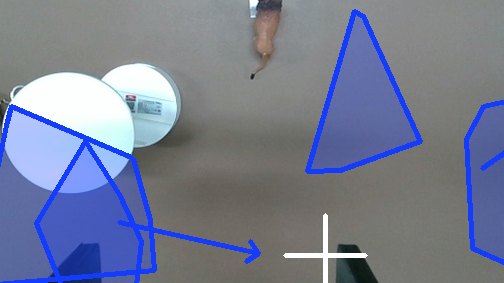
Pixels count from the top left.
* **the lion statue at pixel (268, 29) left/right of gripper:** right
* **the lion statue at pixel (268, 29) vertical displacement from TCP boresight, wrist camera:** 5 inches up
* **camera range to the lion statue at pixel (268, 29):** 21 inches
